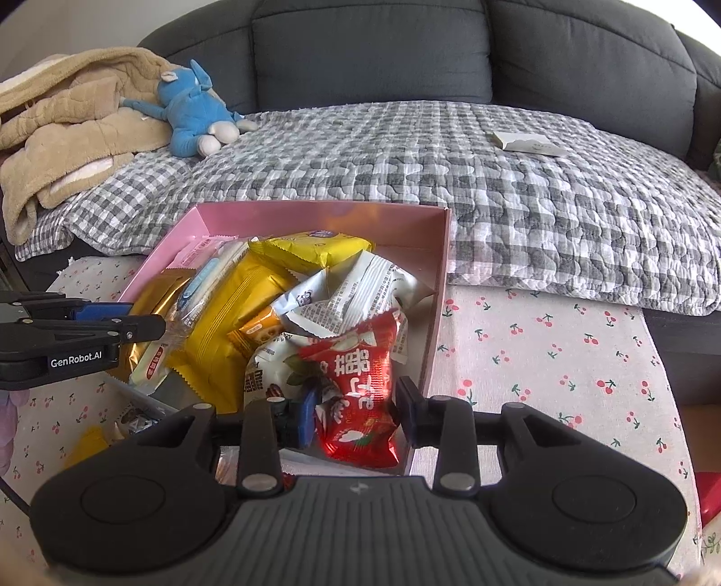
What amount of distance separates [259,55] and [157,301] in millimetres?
751

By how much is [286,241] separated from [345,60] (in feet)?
2.008

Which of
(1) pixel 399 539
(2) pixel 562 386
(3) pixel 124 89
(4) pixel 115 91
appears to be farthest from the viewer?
(3) pixel 124 89

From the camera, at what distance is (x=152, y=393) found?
0.203 m

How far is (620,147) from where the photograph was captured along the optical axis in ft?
1.443

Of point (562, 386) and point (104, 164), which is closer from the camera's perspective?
point (562, 386)

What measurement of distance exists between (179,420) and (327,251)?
164 mm

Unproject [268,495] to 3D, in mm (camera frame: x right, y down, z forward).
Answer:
(-16, 35, 54)

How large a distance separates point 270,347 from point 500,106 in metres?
0.684

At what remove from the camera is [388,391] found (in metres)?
0.127

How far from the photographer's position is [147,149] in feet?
1.969

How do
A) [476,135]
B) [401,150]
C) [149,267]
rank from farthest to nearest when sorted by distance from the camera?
[476,135]
[401,150]
[149,267]

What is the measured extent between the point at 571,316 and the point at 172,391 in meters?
0.320

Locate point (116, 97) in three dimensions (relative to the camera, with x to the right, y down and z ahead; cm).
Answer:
(-62.1, -53.7, 56.5)

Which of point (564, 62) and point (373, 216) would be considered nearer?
point (373, 216)

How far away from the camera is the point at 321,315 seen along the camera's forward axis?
0.192 metres

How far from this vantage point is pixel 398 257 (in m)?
0.272

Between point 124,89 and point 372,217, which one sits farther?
point 124,89

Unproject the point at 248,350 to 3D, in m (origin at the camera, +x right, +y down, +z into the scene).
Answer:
(-0.066, 0.027, 0.196)

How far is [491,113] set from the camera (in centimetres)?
51.5

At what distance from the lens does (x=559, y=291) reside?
0.811 feet

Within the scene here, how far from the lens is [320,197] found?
0.317 m

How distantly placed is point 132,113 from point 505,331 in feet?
3.032
